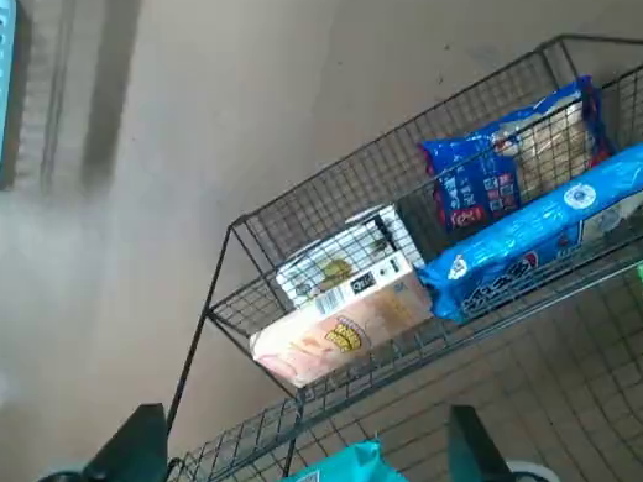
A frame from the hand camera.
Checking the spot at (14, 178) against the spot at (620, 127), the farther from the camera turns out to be the spot at (14, 178).
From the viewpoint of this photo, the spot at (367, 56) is 0.54 metres away.
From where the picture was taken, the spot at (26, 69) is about 0.58 metres away.
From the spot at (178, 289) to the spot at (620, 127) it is 0.57 metres.
